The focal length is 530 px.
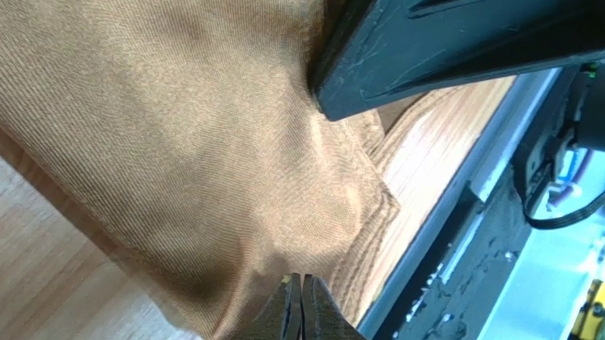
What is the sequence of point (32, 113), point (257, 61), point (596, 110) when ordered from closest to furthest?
1. point (32, 113)
2. point (257, 61)
3. point (596, 110)

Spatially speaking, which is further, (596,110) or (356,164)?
(596,110)

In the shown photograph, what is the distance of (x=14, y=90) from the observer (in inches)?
3.77

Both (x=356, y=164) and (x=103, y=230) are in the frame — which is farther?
(x=356, y=164)

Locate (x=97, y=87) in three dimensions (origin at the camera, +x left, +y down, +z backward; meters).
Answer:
(0.041, -0.017, -0.108)

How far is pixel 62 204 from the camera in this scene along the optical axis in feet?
0.36

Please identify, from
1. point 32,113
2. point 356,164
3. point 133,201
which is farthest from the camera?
point 356,164

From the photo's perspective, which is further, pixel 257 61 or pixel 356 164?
pixel 356 164

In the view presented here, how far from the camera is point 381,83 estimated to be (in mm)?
151

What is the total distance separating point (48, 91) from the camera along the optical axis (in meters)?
0.10

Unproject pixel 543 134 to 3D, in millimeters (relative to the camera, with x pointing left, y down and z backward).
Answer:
(-159, -23, -350)

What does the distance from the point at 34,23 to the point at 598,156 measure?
0.58m

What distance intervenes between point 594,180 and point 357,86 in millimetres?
520

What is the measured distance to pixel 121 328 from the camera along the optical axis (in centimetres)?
12.7

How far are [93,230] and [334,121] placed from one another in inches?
2.97

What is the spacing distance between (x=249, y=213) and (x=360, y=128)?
56mm

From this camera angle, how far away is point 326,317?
10.7cm

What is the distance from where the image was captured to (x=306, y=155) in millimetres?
162

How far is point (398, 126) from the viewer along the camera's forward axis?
0.21 m

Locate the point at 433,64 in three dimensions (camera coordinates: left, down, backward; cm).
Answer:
(-3.6, -2.9, -14.9)

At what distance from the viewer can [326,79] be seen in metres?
0.15

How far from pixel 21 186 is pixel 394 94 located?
0.324 ft

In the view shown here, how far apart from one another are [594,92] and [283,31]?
0.31 meters
